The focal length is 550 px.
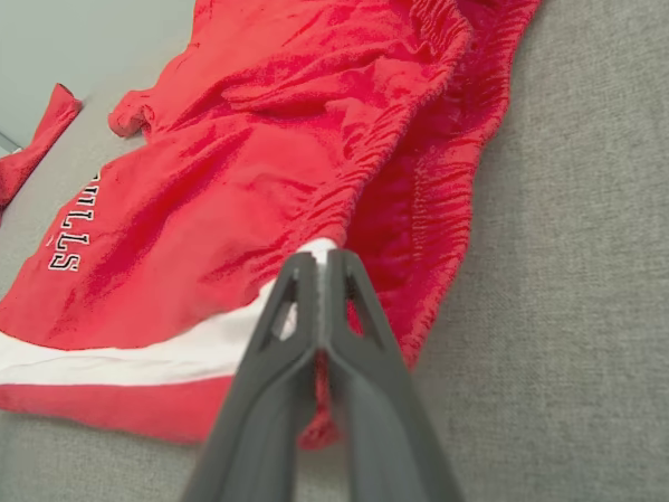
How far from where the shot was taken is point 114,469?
241 millimetres

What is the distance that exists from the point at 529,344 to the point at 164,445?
15.0 centimetres

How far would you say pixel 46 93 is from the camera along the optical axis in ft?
3.78

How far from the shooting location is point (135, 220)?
0.841ft

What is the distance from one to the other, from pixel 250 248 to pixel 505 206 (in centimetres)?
8.8

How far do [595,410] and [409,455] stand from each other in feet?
0.29

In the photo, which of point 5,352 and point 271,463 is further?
point 5,352

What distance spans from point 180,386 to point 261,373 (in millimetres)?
139

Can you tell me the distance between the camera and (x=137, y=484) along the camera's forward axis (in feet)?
0.74

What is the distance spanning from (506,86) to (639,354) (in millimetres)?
91

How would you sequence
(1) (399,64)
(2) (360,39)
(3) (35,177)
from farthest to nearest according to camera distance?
1. (3) (35,177)
2. (2) (360,39)
3. (1) (399,64)

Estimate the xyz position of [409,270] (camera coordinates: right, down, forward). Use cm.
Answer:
(2.2, 0.6, 16.5)

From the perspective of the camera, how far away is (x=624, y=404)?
0.13m

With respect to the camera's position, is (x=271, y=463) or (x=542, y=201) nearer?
(x=271, y=463)

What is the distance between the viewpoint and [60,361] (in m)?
0.26

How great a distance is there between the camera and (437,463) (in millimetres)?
65

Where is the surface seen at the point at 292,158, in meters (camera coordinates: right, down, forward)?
(-0.016, -0.036, 0.211)

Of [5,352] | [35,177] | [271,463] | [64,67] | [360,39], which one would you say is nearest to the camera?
[271,463]

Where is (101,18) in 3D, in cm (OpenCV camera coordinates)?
(-41.1, -41.0, 93.1)

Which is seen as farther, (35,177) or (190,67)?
(35,177)

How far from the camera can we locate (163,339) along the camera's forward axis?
0.22 m

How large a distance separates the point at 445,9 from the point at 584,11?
5.3 centimetres

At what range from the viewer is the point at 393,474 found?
64mm
